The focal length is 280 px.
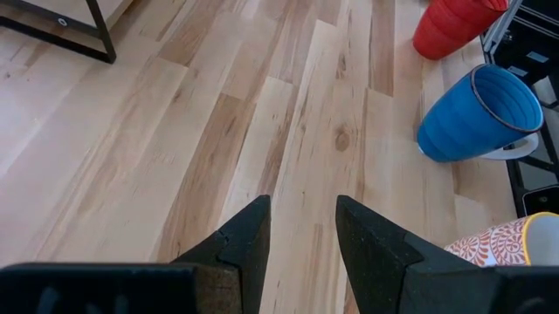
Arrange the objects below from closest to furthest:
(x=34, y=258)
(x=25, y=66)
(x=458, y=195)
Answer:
(x=34, y=258) < (x=25, y=66) < (x=458, y=195)

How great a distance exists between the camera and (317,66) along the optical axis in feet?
1.261

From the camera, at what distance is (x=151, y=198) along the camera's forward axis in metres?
0.254

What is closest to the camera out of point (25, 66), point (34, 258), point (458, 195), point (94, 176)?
point (34, 258)

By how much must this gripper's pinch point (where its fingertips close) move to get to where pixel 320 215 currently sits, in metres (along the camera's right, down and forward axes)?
(0.029, 0.038, 0.181)

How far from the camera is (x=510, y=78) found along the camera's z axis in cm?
30.9

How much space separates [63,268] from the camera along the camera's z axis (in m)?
0.035

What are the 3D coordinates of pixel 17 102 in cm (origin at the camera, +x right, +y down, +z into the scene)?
(-24.4, -5.2, 25.8)

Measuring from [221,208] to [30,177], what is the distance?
0.527ft

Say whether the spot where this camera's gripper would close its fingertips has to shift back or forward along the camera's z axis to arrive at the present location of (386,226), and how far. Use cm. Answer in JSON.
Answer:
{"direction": "back", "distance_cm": 3.0}

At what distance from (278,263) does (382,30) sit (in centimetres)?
40.7

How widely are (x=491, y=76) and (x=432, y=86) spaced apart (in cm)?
12.2

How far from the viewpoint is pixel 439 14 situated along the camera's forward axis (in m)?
0.403

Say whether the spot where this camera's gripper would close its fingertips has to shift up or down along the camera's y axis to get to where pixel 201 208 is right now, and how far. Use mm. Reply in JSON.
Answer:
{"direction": "down", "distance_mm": 26}

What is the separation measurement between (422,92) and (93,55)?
0.429 m

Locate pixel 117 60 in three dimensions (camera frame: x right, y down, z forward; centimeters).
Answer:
(-17.9, -10.8, 30.6)

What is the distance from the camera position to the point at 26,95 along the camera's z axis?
0.863ft

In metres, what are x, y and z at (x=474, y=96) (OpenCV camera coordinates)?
(0.192, -0.063, 0.279)

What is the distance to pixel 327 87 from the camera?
372mm

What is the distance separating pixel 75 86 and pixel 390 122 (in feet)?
1.196

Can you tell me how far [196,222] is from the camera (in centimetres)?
25.5

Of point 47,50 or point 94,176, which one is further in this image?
point 47,50

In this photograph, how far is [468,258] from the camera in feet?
0.818

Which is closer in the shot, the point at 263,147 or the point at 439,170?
the point at 263,147

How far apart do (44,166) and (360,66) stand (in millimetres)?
385

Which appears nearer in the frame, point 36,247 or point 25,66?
point 36,247

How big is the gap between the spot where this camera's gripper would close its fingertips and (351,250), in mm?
26
